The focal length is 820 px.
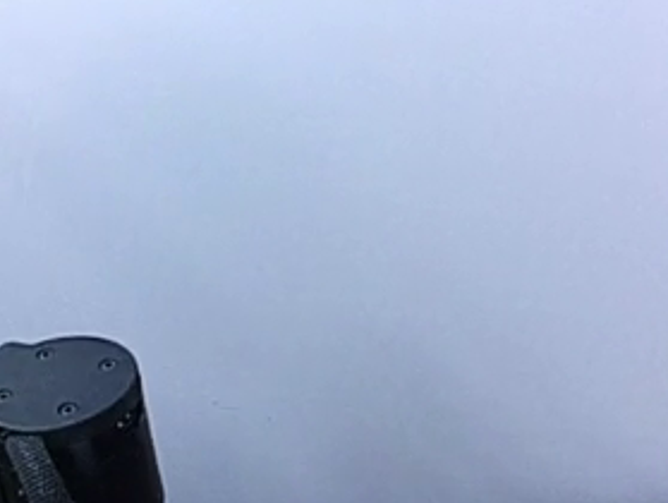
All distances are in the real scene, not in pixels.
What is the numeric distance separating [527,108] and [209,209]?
202 mm

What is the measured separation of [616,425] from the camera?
0.558 meters

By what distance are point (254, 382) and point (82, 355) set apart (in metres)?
0.281

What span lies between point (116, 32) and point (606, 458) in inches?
17.56

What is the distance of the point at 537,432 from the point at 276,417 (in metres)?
0.185

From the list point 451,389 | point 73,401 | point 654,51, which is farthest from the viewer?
point 451,389

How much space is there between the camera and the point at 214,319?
1.733 ft

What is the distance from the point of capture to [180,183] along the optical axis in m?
0.494

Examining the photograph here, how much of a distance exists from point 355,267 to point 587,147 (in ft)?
0.534

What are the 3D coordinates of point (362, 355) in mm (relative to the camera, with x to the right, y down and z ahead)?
(19, 69, 537)

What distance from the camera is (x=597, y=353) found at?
53.7 cm

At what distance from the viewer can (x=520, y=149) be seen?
48.7cm

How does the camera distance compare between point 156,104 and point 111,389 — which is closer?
point 111,389

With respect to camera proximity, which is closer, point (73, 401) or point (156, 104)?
point (73, 401)

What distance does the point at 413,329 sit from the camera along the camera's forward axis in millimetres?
531

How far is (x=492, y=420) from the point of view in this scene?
1.825ft

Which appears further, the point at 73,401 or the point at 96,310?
the point at 96,310

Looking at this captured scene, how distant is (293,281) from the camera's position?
51.8 cm

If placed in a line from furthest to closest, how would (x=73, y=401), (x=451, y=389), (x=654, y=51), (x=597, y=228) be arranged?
(x=451, y=389) > (x=597, y=228) > (x=654, y=51) > (x=73, y=401)

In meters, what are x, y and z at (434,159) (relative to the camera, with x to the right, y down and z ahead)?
(0.060, -0.056, 0.489)

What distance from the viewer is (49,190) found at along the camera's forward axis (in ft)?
1.624

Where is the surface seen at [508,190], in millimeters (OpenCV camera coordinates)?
(107, -38, 496)

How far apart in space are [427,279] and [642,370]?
172 mm
